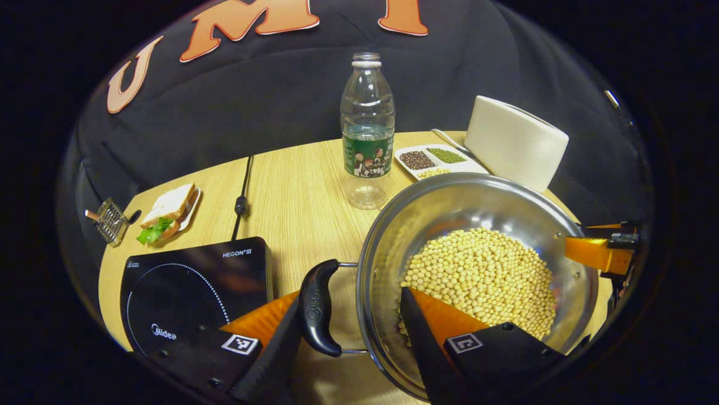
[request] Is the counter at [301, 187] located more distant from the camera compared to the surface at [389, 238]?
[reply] yes
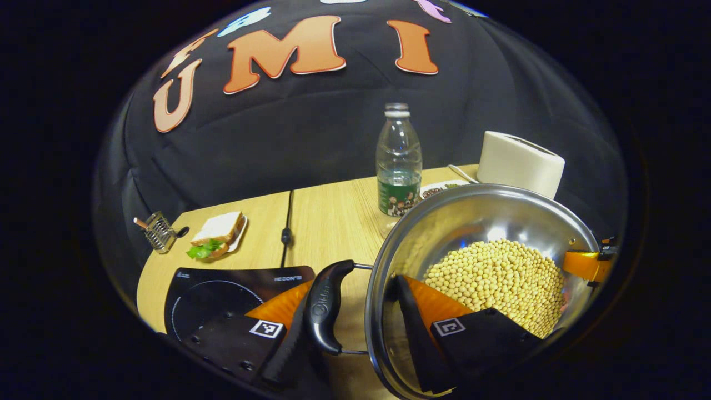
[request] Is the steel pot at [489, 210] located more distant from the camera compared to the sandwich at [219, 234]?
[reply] no
